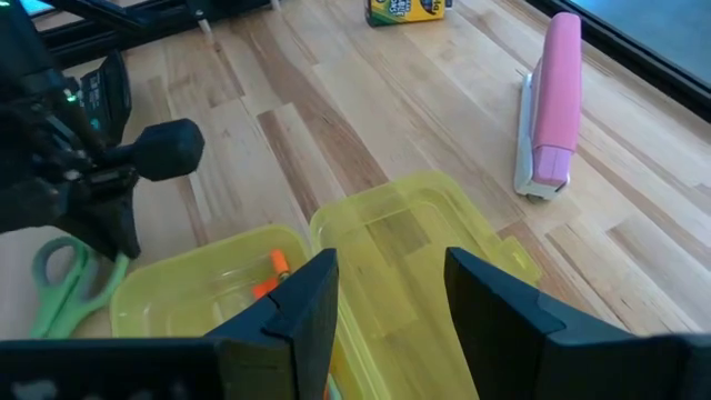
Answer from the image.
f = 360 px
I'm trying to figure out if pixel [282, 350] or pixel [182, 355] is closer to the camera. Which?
pixel [182, 355]
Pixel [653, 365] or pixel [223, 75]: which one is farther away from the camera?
pixel [223, 75]
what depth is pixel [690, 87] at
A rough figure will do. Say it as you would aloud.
thirty-eight centimetres
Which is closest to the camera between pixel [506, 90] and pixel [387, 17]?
pixel [506, 90]
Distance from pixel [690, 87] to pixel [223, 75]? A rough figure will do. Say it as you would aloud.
fifty-three centimetres
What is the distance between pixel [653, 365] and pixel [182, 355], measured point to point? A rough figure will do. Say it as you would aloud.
five centimetres
